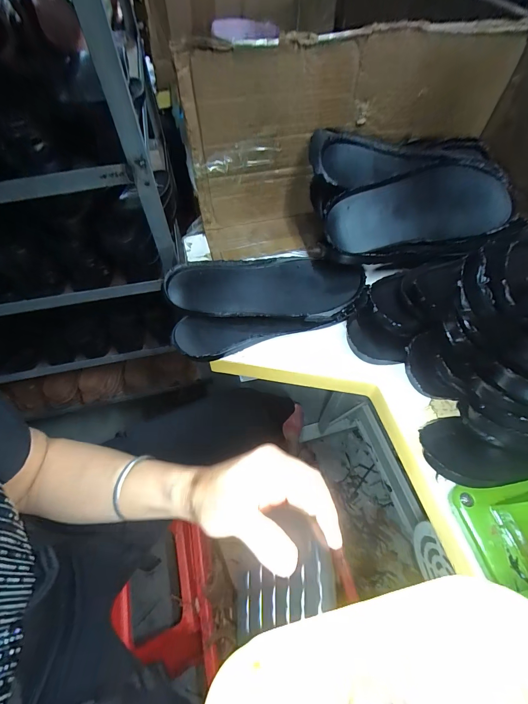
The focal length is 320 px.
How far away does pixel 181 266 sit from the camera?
480 millimetres

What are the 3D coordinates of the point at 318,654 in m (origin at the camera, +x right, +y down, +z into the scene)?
(0.012, 0.066, 0.068)

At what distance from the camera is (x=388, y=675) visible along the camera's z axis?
6.2 cm

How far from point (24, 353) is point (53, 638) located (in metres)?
0.717

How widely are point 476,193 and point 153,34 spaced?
50.38 inches

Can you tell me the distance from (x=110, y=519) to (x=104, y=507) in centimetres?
1.7

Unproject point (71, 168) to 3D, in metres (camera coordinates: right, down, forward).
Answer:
(-0.285, -0.272, 0.478)

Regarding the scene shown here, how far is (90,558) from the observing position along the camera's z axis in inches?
15.00

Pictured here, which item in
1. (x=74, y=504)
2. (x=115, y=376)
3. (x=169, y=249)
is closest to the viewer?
(x=74, y=504)

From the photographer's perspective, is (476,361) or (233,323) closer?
(476,361)

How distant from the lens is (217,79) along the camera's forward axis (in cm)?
47.3

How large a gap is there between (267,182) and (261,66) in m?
0.150

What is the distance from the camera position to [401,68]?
18.22 inches

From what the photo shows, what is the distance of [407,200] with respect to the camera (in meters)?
0.469

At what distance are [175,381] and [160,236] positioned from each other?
0.579 metres

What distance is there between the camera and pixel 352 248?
1.540 ft

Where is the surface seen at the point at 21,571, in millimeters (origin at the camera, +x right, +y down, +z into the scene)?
(-207, 187, 270)

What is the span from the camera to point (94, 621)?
383mm

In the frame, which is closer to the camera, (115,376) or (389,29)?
(389,29)

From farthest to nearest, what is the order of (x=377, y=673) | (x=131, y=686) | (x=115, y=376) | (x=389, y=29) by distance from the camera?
1. (x=115, y=376)
2. (x=389, y=29)
3. (x=131, y=686)
4. (x=377, y=673)

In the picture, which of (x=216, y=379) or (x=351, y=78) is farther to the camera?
(x=216, y=379)

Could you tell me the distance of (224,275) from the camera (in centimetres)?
46.9

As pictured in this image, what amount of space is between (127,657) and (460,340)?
55.6 cm
